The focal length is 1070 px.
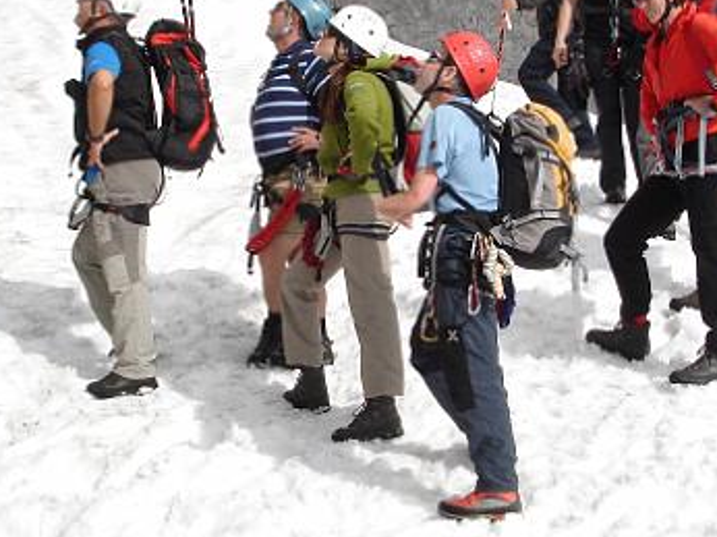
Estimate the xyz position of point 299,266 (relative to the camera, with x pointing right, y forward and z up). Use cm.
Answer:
(-43, 775, 2)

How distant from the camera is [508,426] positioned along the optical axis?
6397 millimetres

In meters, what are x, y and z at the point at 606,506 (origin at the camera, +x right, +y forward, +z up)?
(1.49, 6.52, -1.43)

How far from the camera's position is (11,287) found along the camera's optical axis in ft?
32.4

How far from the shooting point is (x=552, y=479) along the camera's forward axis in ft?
22.5

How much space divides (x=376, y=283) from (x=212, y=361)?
2.23 meters

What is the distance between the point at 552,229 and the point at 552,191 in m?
0.25

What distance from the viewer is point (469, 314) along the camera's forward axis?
21.0ft

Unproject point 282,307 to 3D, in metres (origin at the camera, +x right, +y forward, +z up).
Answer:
(-0.55, 7.83, -0.29)

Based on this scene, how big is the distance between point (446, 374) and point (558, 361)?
2277mm

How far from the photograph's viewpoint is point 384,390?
290 inches

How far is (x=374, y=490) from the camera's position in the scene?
690 cm

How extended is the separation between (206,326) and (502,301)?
145 inches

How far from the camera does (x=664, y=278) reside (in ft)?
32.1

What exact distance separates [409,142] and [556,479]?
7.87 feet

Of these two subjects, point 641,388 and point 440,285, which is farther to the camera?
point 641,388

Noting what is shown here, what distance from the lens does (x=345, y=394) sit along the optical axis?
8325 mm

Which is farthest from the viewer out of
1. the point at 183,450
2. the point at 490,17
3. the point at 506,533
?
the point at 490,17

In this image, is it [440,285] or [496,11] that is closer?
[440,285]

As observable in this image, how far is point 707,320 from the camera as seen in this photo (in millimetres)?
7714

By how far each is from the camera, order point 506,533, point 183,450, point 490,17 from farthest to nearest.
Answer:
point 490,17
point 183,450
point 506,533

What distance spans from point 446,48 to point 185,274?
15.5 feet
